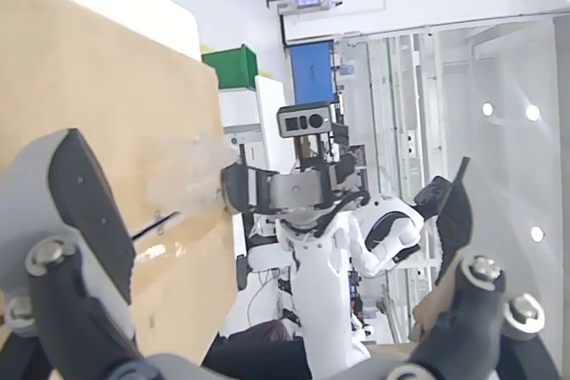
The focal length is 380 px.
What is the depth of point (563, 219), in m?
4.720
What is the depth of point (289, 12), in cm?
597.7
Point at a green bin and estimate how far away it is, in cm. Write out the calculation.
Location: (234, 66)
Edges: (227, 50), (236, 88)
Size in the image = √((236 − 227)² + (88 − 50)²) = 39 px
True size ≈ 21.5 cm
Depth = focal length × true size / size in the image = 380 × 21.5 / 39 = 209.5 cm
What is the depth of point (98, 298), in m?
0.077
